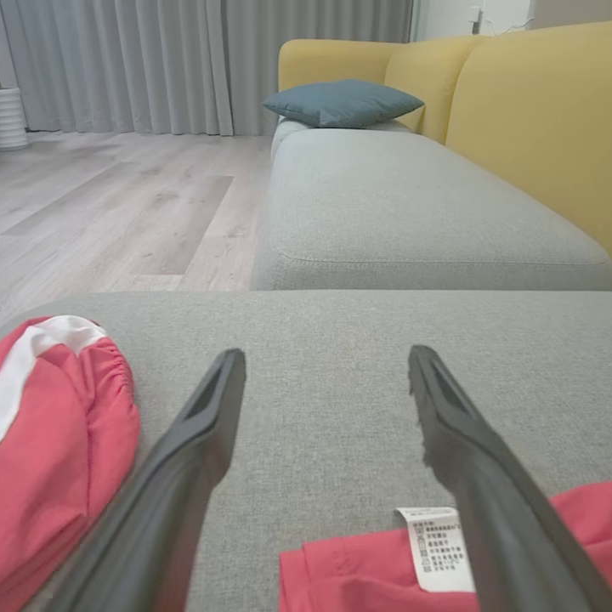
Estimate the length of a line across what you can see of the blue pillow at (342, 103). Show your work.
True span ≈ 65.7 cm
Endpoints: (263, 103), (422, 103)
Span in pixels = 422 - 263 = 159 px
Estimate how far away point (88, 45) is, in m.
3.052
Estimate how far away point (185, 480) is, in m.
0.072
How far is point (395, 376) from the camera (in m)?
0.292
